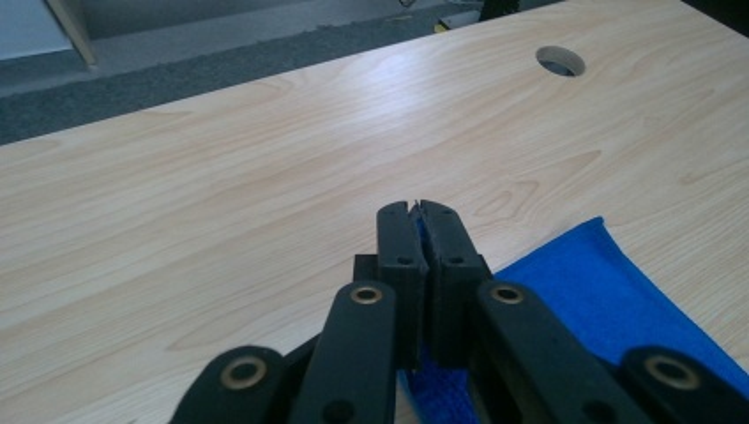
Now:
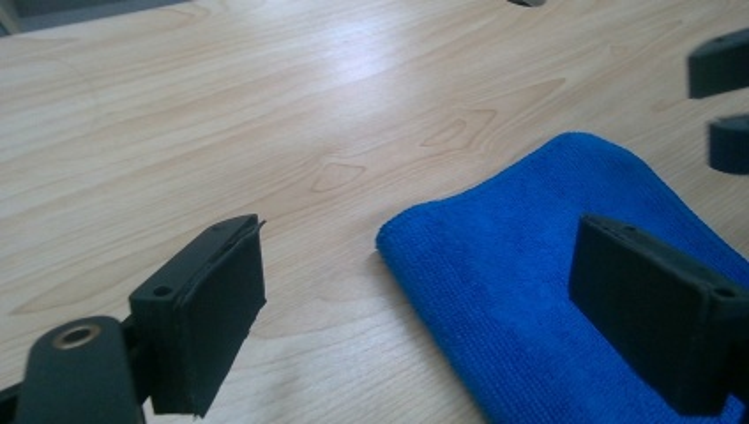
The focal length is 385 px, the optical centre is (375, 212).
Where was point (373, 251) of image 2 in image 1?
hidden
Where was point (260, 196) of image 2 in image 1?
[345, 258]
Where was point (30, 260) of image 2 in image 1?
[175, 307]
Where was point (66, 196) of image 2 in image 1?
[195, 254]
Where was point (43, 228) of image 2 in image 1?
[181, 280]
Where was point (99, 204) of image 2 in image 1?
[220, 261]
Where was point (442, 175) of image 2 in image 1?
[492, 243]
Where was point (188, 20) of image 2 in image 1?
[276, 93]
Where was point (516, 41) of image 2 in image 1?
[557, 112]
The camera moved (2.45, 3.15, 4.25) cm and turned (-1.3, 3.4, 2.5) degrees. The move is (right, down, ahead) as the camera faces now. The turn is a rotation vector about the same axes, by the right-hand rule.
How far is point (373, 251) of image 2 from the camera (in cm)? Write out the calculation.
In image 1: hidden, so can't triangulate
Estimated depth: about 17.7 cm
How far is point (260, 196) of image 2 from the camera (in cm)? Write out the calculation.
In image 1: (345, 258)
Lens distortion: small
Corrected for the turn = (345, 258) rotated by (1.3, -3.4, -2.5) degrees = (324, 251)
Parallax in x = 324 - 260 = 64 px
Pixels from centre = 324 - 375 = -51 px
Depth = (focal length * move right - pixels from centre * move ahead) / parallax = (385 * 2.45 - (-51) * 4.25) / 64 = (943.25 - (-216.75)) / 64 = 1160 / 64 = 18.1 cm
